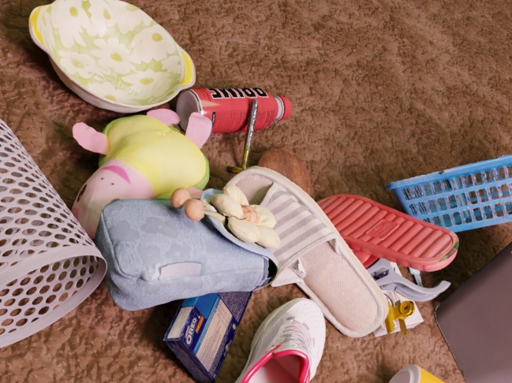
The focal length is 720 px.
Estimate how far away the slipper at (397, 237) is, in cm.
97.5
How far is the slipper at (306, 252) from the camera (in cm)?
93.3
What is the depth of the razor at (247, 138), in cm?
100.8
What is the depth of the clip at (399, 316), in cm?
98.1
